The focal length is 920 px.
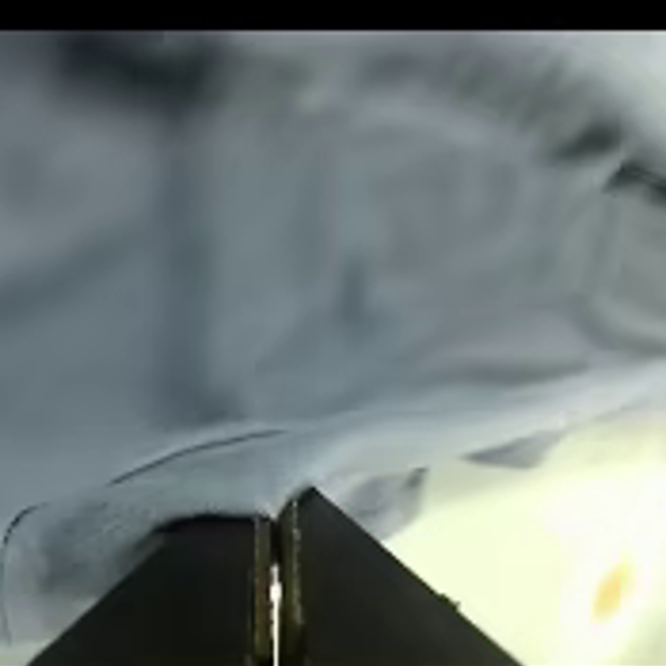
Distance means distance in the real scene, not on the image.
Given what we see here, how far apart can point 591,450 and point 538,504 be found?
4.1cm

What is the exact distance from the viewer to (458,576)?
1.316ft

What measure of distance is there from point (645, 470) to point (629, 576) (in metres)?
0.073

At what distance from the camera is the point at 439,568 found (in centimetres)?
39.0

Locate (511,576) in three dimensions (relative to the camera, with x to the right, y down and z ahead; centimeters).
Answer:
(8.5, 11.5, 43.4)

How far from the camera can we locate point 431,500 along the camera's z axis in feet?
1.213

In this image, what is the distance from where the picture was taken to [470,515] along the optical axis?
1.289ft

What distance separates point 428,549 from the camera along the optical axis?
37.9cm

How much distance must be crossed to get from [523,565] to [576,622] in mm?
87

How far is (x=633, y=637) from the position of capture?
0.560m

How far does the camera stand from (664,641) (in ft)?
1.954

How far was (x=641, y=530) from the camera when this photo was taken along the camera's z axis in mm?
517

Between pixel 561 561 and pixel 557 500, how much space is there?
43 mm

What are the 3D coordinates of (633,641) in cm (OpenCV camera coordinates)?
(18.4, 18.9, 56.3)

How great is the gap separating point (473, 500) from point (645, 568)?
20.3cm

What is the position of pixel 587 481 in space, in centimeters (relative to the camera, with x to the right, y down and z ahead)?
(12.6, 7.3, 45.6)

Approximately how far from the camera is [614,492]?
480mm
